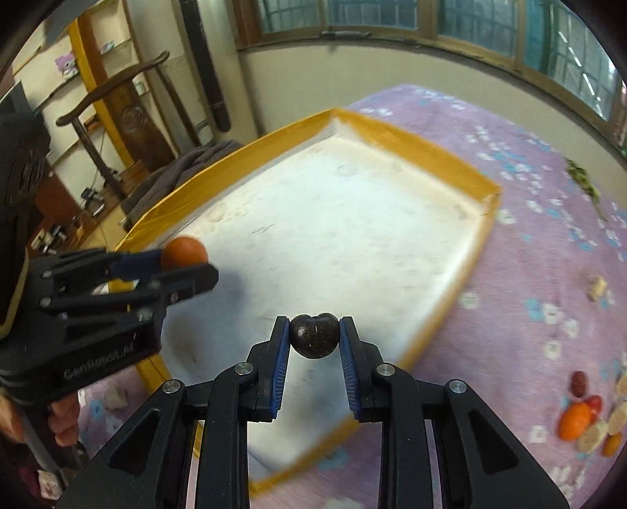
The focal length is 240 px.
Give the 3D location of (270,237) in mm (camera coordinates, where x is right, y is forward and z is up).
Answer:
(-36, 207, 20)

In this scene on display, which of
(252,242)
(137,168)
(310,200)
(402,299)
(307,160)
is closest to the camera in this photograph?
(402,299)

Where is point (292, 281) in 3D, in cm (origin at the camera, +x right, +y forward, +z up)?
(-1.5, 18.3, -1.5)

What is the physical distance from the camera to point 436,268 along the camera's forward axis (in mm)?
178

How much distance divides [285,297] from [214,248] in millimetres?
84

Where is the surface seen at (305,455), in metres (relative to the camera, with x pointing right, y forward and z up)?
(-0.004, 0.114, -0.120)

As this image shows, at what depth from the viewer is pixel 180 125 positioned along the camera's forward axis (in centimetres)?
139.5

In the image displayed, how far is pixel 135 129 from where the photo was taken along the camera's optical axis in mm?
554

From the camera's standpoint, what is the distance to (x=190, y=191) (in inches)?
8.19

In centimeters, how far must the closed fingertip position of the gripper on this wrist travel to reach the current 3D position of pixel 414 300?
8.4

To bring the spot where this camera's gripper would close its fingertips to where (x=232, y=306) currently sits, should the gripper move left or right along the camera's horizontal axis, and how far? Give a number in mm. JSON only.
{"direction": "left", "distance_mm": 61}

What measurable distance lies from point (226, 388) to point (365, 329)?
11.2 centimetres

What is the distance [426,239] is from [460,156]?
18.4 cm

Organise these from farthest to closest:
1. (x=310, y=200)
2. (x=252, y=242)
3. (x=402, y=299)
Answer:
1. (x=310, y=200)
2. (x=252, y=242)
3. (x=402, y=299)

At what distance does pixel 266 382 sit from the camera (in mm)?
74

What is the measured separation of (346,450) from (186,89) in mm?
2001

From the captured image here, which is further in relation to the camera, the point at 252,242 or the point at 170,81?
the point at 170,81

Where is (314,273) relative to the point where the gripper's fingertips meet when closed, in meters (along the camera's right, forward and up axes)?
(0.002, 0.056, 0.027)

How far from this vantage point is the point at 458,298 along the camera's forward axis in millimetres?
162

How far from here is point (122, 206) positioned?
1.903ft

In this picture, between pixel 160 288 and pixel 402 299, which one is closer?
pixel 160 288

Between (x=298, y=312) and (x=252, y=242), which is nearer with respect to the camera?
(x=298, y=312)

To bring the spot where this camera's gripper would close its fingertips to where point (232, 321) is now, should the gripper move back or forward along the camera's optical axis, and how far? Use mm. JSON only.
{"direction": "forward", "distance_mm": 38}

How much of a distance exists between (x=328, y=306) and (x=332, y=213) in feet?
0.298

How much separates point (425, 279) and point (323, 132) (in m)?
0.226

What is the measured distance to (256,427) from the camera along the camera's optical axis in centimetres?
12.5

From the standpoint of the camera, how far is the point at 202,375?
0.477 feet
